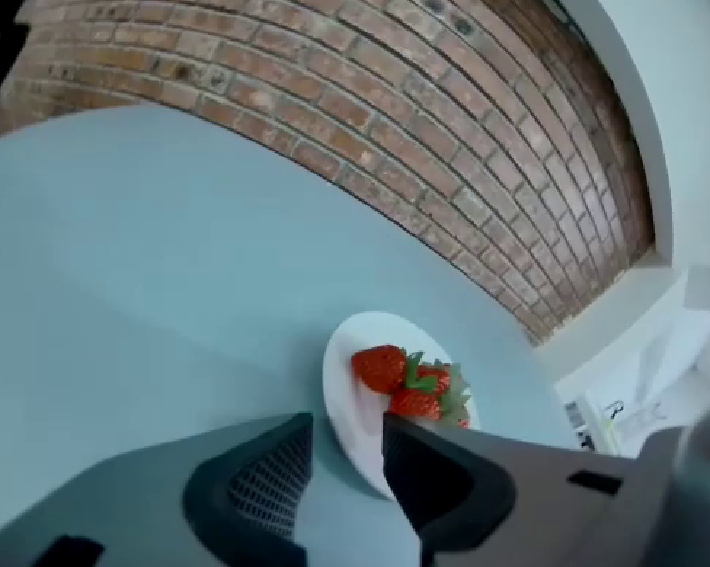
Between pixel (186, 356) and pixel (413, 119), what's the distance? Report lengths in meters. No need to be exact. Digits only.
0.51
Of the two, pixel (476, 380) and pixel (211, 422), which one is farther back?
pixel (476, 380)
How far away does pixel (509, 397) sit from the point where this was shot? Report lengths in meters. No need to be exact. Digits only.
0.25
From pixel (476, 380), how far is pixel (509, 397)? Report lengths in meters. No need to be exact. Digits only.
0.09
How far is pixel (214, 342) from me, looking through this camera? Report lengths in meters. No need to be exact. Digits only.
0.11
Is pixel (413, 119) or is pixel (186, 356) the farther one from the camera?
pixel (413, 119)
